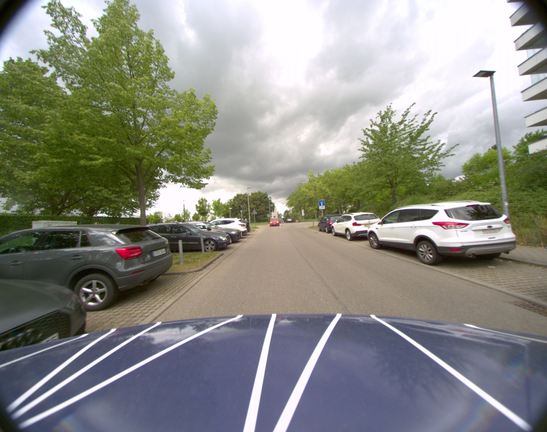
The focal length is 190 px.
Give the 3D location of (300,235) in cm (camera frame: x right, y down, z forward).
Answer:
(223, 149, 1659)

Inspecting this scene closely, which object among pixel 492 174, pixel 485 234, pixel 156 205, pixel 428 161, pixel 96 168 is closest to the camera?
pixel 485 234

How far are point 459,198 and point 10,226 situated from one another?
25.7 metres

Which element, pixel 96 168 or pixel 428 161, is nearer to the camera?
pixel 96 168

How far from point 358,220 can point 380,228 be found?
2.65 m

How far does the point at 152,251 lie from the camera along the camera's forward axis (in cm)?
403

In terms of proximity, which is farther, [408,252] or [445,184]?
[445,184]

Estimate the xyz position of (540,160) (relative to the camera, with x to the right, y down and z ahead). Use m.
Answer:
(9.85, -2.13, 7.10)

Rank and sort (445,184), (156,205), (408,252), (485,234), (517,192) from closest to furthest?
(485,234) → (408,252) → (517,192) → (445,184) → (156,205)

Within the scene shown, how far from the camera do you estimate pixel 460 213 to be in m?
4.79

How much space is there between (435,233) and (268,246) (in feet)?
25.0

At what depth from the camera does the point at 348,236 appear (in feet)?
36.1

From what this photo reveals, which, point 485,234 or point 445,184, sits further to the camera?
point 445,184

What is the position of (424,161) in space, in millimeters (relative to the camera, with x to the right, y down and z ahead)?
(10649, -4008, 13686)

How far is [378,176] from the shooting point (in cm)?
1593

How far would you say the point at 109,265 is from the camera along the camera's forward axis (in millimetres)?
3288

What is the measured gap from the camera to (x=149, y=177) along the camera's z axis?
709cm

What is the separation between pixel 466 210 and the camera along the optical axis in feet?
15.6

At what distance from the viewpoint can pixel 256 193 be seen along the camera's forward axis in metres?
65.4

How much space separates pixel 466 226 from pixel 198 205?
32878 mm

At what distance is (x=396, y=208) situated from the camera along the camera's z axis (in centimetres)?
1404

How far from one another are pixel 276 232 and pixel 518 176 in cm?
1630

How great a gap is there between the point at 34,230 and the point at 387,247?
56.2 ft
